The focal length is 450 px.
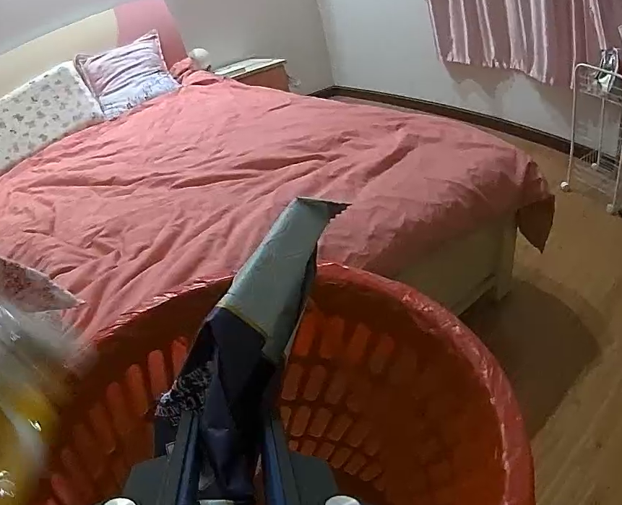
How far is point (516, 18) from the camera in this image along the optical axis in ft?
5.96

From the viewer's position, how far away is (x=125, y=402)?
28.1cm

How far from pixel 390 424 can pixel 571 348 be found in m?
1.02

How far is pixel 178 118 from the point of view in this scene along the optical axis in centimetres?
167.3

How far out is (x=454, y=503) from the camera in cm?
22.2

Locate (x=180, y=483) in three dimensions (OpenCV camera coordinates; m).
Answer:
(-0.025, 0.046, 0.077)

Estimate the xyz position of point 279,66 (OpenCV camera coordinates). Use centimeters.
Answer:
(-14.4, -107.9, 243.2)

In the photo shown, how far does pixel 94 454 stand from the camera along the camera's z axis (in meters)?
0.25

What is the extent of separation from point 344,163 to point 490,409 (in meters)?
0.87

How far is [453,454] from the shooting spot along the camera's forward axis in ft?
0.76

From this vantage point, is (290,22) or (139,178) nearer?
(139,178)

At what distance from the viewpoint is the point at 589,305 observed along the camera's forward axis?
1.18m

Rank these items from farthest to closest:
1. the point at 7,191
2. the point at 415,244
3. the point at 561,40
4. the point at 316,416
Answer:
the point at 561,40 → the point at 7,191 → the point at 415,244 → the point at 316,416

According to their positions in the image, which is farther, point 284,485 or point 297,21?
point 297,21

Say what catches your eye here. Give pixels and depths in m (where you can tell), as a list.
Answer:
- wooden plank floor (618,436)
- white wire rack (597,125)
- floral pillow (29,121): 1.738 m
- pink striped pillow (126,74): 2.021 m
- wide bed (235,190): 1.012 m

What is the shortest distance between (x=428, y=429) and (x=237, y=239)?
1.942 ft

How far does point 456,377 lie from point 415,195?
679 millimetres

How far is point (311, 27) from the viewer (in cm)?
287.0
